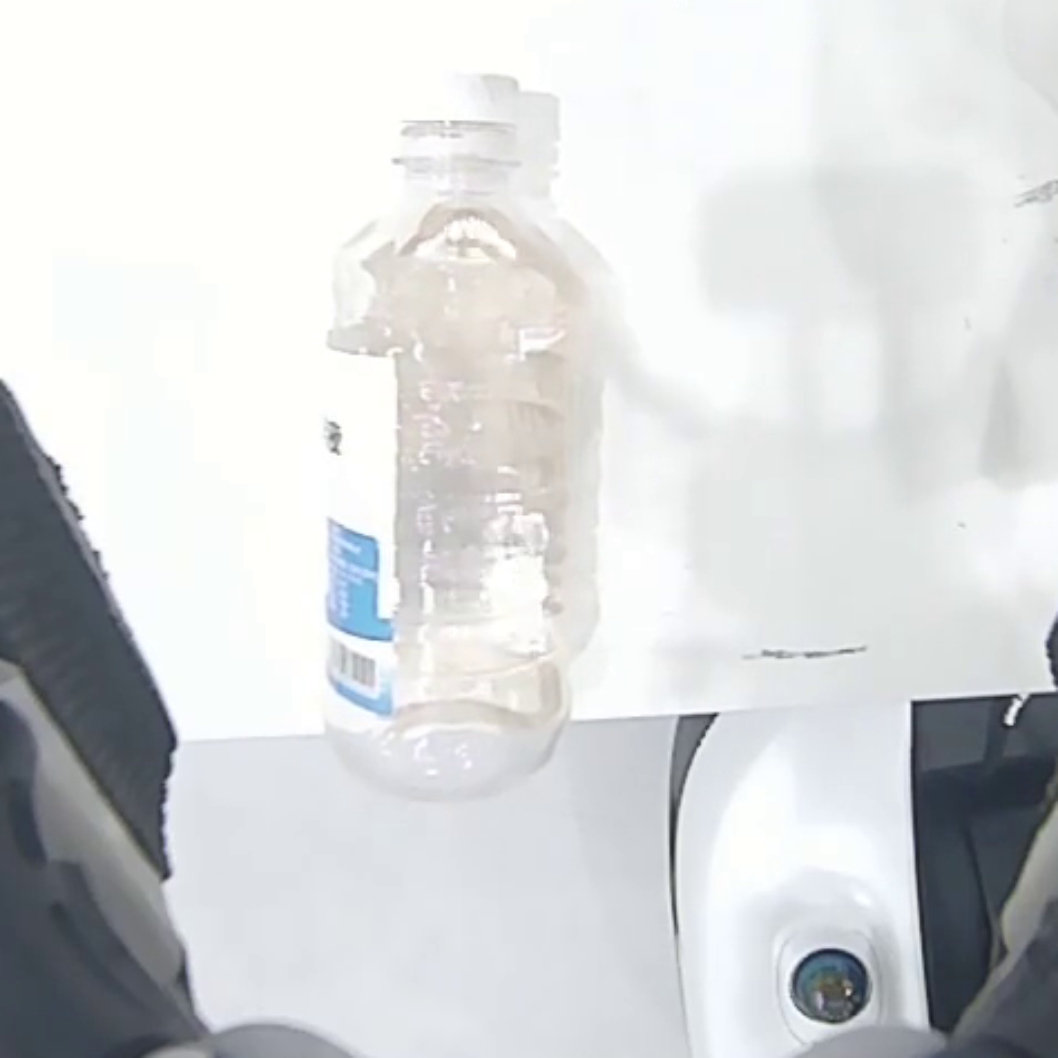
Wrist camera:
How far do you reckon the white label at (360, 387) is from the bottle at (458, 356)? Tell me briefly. Close to 0.026 m.
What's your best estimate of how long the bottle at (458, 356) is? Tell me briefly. I'd put the bottle at (458, 356) at 0.190 m.
